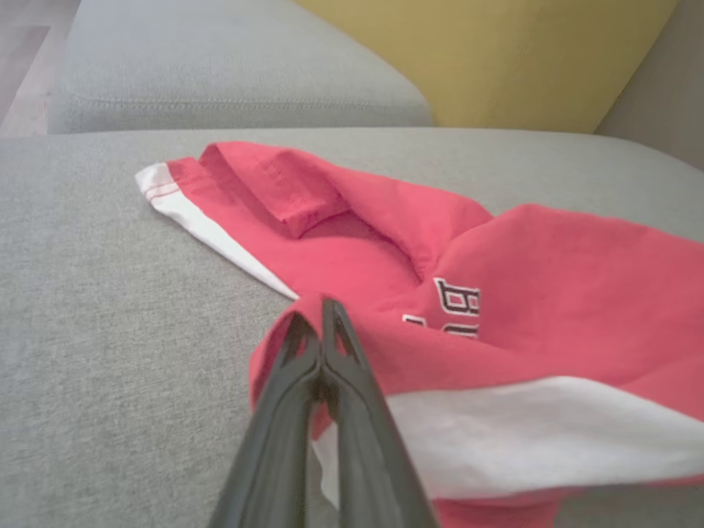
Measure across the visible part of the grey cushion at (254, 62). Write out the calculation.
True size ≈ 50.7 cm
Endpoints: (62, 66), (382, 60)
Size in the image = √((382 - 62)² + (66 - 60)²) = 320 px
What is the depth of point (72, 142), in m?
0.255
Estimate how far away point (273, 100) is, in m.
0.468
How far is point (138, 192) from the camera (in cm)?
21.0
